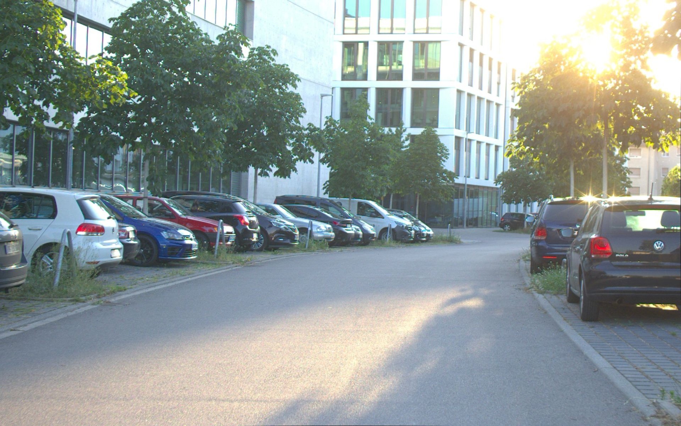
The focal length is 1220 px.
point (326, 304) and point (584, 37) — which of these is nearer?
point (326, 304)

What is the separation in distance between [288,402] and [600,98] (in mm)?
10928

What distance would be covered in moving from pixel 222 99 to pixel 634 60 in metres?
12.0

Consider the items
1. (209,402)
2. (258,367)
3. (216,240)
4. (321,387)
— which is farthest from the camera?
(216,240)

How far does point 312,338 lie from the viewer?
1255 centimetres

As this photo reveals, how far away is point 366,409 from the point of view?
846cm

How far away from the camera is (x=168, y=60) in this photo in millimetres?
26640

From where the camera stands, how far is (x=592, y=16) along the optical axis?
1850 centimetres

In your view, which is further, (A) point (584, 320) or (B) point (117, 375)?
(A) point (584, 320)

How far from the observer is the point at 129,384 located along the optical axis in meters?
9.35

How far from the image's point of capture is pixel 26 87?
1783 cm

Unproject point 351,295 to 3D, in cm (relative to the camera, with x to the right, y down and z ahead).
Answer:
(20, 126, 1776)

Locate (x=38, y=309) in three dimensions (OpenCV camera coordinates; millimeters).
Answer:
(-3659, 1219, 14825)

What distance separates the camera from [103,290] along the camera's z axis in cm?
1713

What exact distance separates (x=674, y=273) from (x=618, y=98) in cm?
521

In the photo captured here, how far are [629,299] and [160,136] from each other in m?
15.7

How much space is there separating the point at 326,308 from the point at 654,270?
430 centimetres

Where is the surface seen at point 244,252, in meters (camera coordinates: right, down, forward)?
(-2.11, 0.98, 27.36)

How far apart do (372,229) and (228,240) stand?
20.0 meters

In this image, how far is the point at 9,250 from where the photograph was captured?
14.3 m

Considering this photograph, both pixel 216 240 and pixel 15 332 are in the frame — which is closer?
pixel 15 332

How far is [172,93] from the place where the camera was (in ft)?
84.7

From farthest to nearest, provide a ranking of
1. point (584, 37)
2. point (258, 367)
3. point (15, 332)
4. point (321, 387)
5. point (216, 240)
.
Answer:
point (216, 240), point (584, 37), point (15, 332), point (258, 367), point (321, 387)
